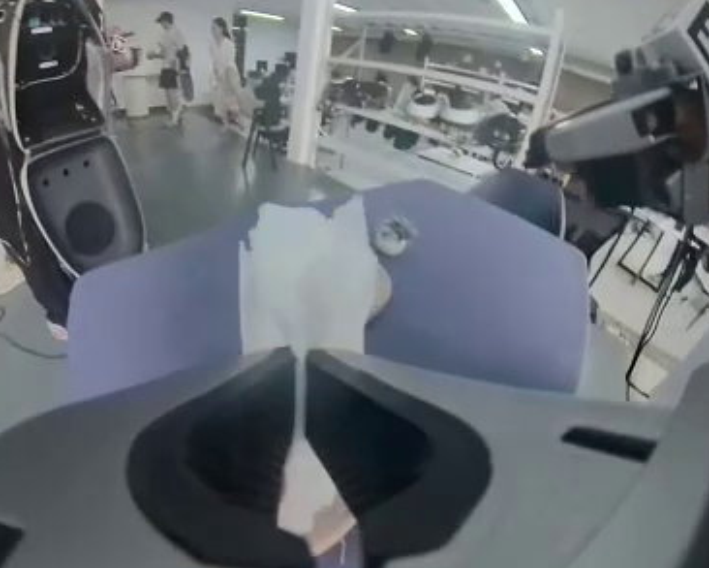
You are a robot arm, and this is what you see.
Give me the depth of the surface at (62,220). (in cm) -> 58.3 cm from the camera.
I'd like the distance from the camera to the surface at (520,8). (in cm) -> About 259.1 cm.
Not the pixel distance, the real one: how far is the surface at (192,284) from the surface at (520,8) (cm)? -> 479.3 cm or so.
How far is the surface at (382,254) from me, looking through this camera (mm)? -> 639 mm from the camera.
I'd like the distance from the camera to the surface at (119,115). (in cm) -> Looks like 339.9 cm.
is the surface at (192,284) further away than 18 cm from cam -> yes
